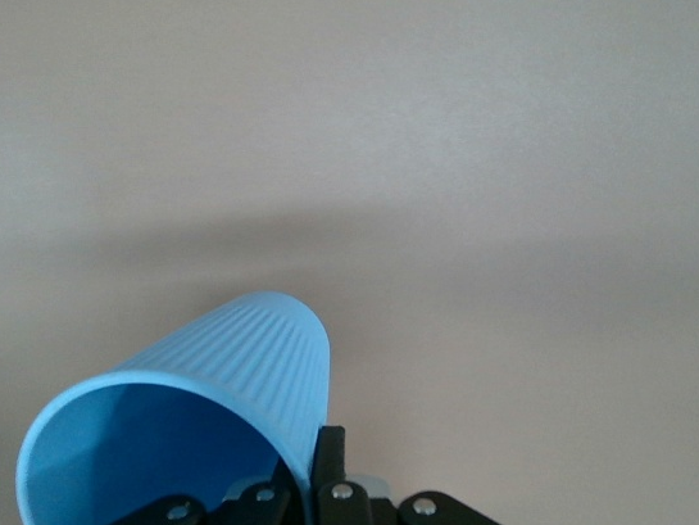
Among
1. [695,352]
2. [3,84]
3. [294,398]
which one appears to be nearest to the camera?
[294,398]

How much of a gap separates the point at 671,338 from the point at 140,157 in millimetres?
452

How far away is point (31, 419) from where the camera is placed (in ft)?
1.379

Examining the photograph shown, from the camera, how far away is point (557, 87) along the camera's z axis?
372 millimetres

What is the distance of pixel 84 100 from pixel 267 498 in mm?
361

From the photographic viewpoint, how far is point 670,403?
1.377 ft

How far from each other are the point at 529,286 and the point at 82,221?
359 millimetres

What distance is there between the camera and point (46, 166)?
38.1 centimetres

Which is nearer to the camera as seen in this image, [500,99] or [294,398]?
[294,398]

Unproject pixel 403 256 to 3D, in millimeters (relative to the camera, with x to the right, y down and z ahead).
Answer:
(43, -5, 395)

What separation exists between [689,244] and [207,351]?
0.406m

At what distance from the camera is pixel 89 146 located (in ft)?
1.242

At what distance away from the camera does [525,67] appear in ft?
1.211

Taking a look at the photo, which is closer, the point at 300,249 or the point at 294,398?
the point at 294,398

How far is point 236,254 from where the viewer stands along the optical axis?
39.4 centimetres

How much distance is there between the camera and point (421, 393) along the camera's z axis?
0.417 meters

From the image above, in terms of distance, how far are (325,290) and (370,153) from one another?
11.3 centimetres

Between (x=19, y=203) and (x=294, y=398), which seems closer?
(x=294, y=398)

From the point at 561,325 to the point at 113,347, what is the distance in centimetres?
37.1

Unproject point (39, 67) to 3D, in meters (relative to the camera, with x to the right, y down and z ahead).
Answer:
(-0.231, -0.145, 0.368)

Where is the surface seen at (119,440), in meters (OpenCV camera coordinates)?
(-0.076, 0.059, 0.163)

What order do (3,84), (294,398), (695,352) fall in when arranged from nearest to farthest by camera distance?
(294,398) → (3,84) → (695,352)

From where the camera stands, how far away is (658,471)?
43.2cm
